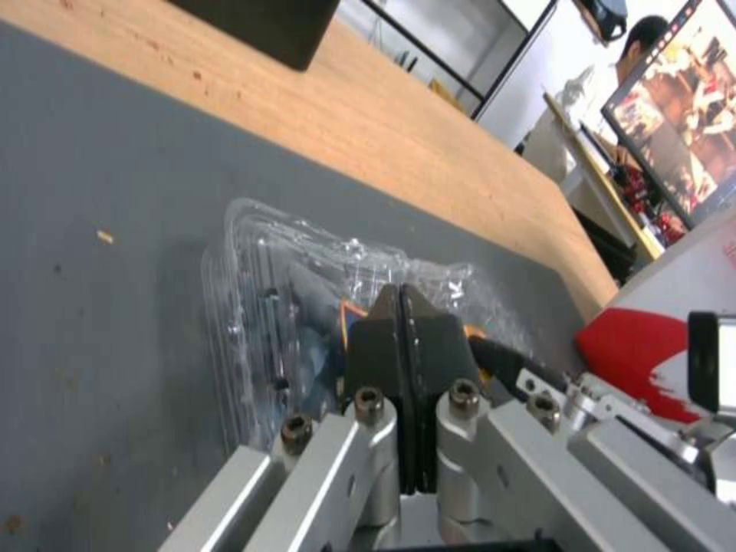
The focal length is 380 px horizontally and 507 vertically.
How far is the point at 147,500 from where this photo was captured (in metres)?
0.13

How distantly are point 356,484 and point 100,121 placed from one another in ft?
0.66

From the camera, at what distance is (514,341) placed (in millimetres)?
343

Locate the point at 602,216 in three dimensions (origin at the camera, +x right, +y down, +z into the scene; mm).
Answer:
(865, -180, 1356)

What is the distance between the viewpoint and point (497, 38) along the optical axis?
3051mm

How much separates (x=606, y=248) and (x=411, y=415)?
4.970 ft

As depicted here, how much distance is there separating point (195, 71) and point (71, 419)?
197 millimetres

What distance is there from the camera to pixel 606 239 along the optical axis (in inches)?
52.70

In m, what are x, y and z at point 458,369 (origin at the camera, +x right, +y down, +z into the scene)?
(0.026, 0.019, 0.108)

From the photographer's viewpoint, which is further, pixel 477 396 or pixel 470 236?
pixel 470 236

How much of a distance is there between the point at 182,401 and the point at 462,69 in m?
3.45

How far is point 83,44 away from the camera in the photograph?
211 millimetres

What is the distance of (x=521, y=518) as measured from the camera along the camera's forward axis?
0.07 m

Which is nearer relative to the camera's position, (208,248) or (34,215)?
(34,215)

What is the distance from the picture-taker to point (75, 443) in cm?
12.4

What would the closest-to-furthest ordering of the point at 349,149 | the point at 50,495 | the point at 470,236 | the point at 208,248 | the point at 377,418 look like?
the point at 377,418, the point at 50,495, the point at 208,248, the point at 349,149, the point at 470,236

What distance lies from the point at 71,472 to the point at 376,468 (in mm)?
104

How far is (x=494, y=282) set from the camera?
0.38m

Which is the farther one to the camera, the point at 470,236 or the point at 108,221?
the point at 470,236

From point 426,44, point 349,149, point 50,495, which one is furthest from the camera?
point 426,44

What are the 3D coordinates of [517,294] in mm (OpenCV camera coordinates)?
(159, 10, 395)

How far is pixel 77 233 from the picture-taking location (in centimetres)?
15.8

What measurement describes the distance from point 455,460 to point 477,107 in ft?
10.81
